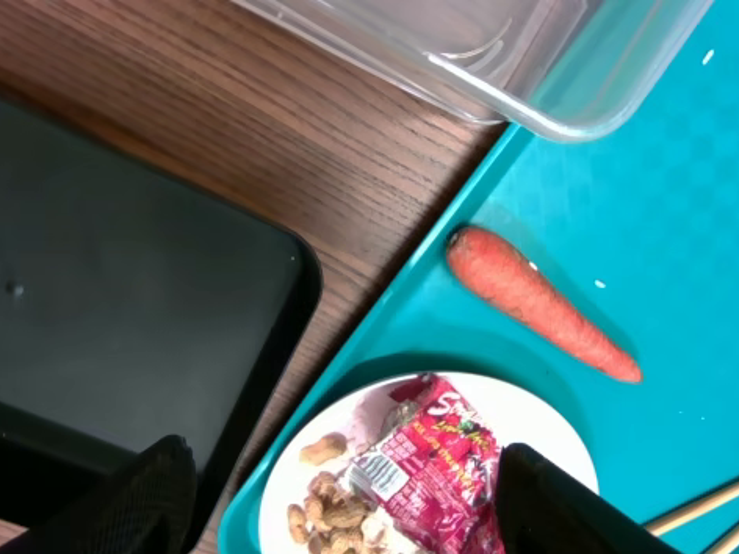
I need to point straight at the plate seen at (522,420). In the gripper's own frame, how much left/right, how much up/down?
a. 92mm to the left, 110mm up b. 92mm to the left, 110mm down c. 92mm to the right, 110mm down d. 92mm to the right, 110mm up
c.
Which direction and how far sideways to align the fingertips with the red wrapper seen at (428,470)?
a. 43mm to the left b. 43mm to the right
b.
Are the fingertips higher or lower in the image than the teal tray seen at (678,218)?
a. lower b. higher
a.
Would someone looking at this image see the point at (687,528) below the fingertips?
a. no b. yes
b.
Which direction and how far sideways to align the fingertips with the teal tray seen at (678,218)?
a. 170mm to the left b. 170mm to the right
b.
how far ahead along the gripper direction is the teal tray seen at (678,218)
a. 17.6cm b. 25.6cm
a.
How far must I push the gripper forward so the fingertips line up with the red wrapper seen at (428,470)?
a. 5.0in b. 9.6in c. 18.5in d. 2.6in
a.
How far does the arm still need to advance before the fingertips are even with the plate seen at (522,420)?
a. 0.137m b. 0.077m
a.
